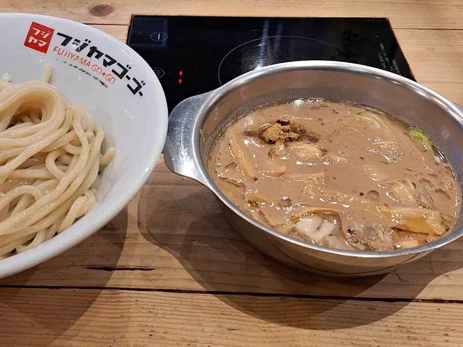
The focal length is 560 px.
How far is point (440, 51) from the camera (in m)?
0.452
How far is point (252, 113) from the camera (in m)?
0.352
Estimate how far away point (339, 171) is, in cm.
31.9
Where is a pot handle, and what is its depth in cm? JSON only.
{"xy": [185, 139], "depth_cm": 29.4}
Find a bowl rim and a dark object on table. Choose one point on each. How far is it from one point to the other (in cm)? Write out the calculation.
Bowl rim: at (362, 70), depth ≈ 34.4 cm
Dark object on table: at (254, 47), depth ≈ 46.2 cm
Difference across the image ≈ 6.2 cm
Depth difference = 46.2 − 34.4 = 11.8 cm
Total distance = √(difference across the image² + depth difference²) = √(6.2² + 11.8²) = 13.3 cm
